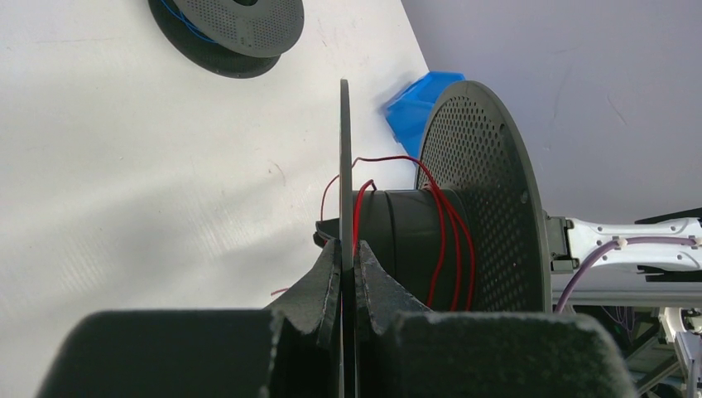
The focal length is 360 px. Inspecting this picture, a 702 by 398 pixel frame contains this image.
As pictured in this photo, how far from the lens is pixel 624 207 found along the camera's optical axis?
71.9 cm

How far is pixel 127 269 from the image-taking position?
393 mm

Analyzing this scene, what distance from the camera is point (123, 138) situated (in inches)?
16.18

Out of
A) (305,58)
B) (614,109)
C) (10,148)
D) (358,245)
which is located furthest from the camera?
(614,109)

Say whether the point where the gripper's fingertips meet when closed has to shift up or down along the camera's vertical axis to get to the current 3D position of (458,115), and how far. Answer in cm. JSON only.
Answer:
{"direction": "up", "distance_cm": 6.2}

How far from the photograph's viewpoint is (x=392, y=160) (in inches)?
27.26

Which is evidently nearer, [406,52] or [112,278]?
[112,278]

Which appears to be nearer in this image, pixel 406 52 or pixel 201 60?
pixel 201 60

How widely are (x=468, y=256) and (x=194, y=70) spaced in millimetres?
466

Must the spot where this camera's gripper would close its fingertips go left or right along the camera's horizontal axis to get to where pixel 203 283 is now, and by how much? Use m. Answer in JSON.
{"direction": "left", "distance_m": 0.183}

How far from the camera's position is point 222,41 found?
44.0cm

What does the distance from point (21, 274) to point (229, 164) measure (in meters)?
0.246

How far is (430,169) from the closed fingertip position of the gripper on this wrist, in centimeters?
8.4

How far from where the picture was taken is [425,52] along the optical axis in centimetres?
87.0

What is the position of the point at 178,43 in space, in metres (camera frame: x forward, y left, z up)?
(0.470, 0.232, 0.217)

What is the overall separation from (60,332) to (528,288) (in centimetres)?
42.9

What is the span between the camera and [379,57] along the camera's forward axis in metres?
0.726

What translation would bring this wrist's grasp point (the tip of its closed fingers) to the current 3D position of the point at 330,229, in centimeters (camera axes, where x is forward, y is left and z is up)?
(23.2, 2.0, -0.8)

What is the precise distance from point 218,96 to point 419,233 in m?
0.427

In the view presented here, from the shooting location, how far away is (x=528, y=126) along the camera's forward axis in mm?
787

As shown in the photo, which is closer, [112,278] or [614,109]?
[112,278]

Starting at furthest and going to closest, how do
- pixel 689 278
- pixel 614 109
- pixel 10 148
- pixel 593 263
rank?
pixel 614 109 > pixel 689 278 > pixel 593 263 > pixel 10 148

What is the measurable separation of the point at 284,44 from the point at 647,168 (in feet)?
2.339

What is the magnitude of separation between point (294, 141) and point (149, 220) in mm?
240

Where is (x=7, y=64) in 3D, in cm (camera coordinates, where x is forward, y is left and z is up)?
(35.5, 34.9, 14.4)

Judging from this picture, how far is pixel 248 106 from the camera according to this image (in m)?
0.522

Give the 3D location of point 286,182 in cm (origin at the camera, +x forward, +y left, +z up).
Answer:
(53.9, 9.9, 3.5)
